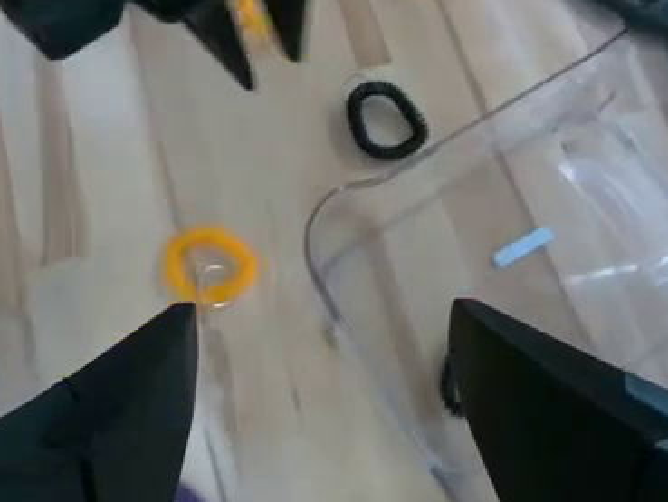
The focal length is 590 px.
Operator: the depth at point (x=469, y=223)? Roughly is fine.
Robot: approximately 378 mm
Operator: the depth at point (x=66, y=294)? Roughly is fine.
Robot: approximately 346 mm
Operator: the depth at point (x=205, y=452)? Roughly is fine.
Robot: approximately 332 mm
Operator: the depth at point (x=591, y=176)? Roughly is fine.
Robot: approximately 392 mm
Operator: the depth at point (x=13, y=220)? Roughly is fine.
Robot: approximately 354 mm
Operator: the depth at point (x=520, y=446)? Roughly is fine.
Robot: approximately 86 mm
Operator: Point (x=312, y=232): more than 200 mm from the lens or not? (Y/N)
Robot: Y
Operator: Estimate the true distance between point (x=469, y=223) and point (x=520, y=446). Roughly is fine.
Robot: approximately 301 mm
